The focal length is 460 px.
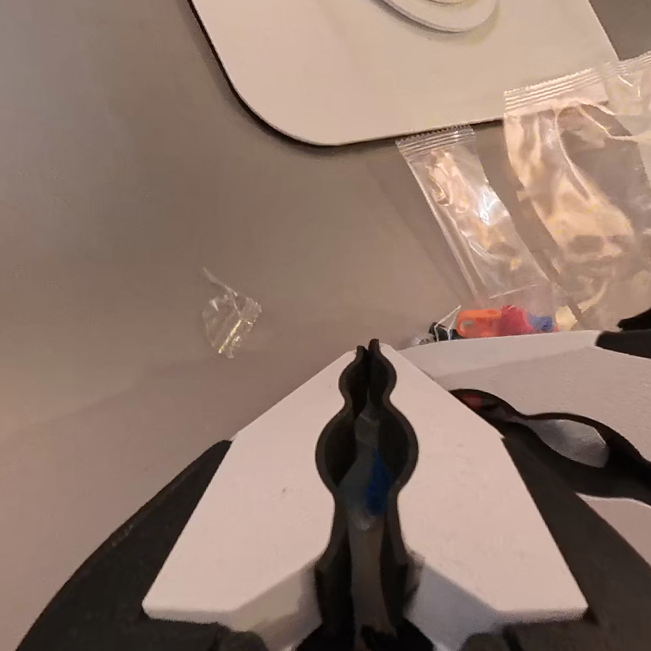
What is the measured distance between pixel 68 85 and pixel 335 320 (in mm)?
109

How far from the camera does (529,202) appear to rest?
0.212m

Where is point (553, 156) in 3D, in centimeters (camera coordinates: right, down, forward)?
(11.0, -7.8, 22.6)

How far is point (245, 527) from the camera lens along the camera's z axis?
2.85 inches

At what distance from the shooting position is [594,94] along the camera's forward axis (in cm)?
24.8

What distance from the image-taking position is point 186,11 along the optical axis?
0.625 feet

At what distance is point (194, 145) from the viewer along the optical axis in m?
0.170

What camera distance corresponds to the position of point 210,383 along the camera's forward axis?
14.1cm

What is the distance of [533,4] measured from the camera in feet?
0.857

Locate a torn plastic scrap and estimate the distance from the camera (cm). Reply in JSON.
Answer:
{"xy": [231, 324], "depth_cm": 15.0}

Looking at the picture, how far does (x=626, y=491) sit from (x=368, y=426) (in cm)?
7.6

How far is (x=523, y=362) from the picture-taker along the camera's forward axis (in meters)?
0.115

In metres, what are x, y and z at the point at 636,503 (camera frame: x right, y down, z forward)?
(0.077, 0.044, 0.102)
